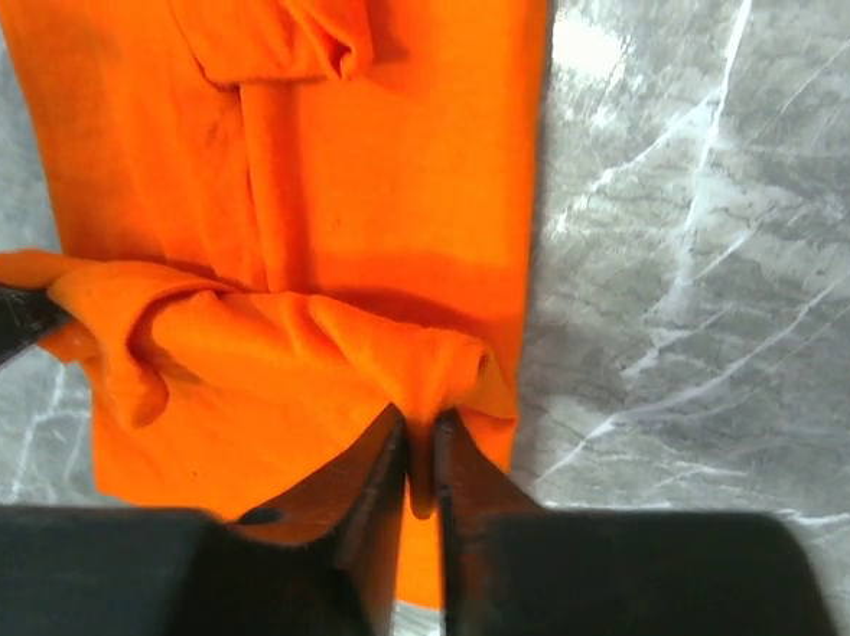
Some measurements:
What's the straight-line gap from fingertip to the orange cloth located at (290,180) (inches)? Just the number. 3.2
